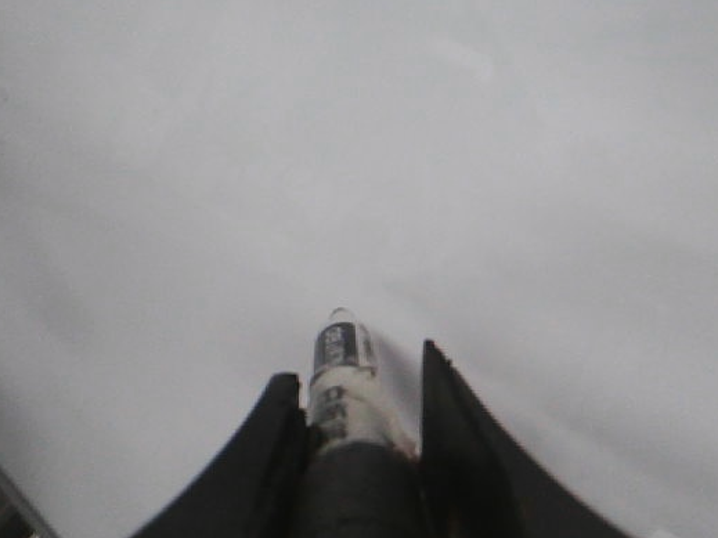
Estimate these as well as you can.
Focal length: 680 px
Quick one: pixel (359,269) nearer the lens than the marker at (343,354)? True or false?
false
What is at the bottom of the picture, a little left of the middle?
It is a slim object with a narrow tip and dark and pale bands, which looks like a pen or marker.
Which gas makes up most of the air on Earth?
Nitrogen
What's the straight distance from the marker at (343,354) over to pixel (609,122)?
8.1 cm
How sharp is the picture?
Blurry and low in detail
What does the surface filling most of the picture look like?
It is a plain, pale grey or white surface.
